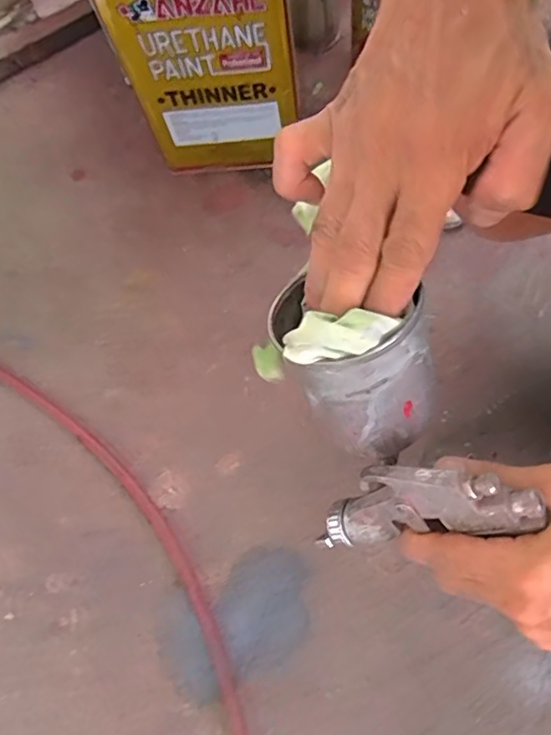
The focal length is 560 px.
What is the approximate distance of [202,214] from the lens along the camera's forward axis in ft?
2.27

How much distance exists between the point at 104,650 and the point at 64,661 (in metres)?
0.04

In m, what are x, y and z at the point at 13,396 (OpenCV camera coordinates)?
(-0.280, 0.038, 0.643)

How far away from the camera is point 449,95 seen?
0.24 m

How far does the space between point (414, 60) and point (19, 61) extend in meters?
0.72

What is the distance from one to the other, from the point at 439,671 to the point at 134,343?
457 mm

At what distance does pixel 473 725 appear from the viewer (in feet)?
1.49

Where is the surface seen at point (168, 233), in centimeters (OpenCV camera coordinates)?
(-11.8, -15.0, 68.2)

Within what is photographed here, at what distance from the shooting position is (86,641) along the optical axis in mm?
536

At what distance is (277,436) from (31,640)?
1.000 feet

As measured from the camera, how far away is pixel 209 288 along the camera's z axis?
648 millimetres

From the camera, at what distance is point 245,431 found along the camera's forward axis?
1.911 ft

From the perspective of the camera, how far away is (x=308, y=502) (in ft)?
1.79

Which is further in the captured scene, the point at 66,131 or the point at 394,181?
the point at 66,131

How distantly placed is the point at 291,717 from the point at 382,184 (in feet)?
1.50

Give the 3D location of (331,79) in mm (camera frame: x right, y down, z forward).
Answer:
(78, -360, 737)

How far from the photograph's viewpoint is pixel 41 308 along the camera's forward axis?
0.68 m

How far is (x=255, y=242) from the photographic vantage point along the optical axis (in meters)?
0.66

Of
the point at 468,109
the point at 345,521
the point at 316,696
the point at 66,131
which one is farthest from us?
the point at 66,131

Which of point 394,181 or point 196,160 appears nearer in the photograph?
point 394,181

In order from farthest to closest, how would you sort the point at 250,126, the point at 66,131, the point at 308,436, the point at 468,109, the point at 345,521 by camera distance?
the point at 66,131 > the point at 250,126 > the point at 308,436 > the point at 345,521 > the point at 468,109

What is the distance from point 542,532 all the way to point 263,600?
0.32 metres

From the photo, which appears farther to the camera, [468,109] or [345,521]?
[345,521]
